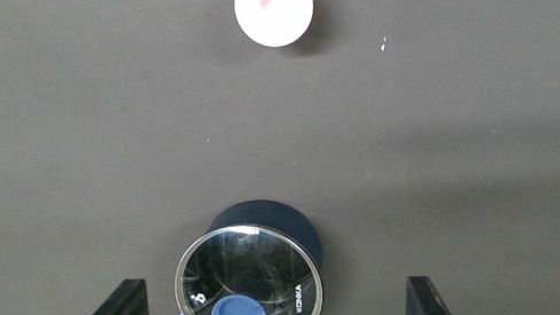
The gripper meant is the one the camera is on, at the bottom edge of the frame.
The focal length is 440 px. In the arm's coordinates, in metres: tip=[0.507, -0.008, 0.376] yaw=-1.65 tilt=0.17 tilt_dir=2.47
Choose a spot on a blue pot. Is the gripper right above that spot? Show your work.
Blue pot: at (250, 289)
Where the gripper would land: (327, 119)
Gap right in the image ≈ -0.082 m
Gap up in the image ≈ -0.177 m
Image right, in the arm's axes = (cos(yaw), sin(yaw)) = (cos(-1.65), sin(-1.65)) = (-0.079, -0.997)
Image up, in the arm's axes = (-sin(yaw), cos(yaw)) = (0.997, -0.079)
Move = gap right · image right + gap up · image up = -0.082 · (-0.079, -0.997) + (-0.177) · (0.997, -0.079) = (-0.170, 0.096) m
New position = tip + move = (0.507, -0.008) + (-0.170, 0.096) = (0.337, 0.088) m
Distance to move = √((-0.170)² + 0.096²) = 0.195 m
Lined up (within 0.02 m)? 0.195 ≥ 0.02, so no
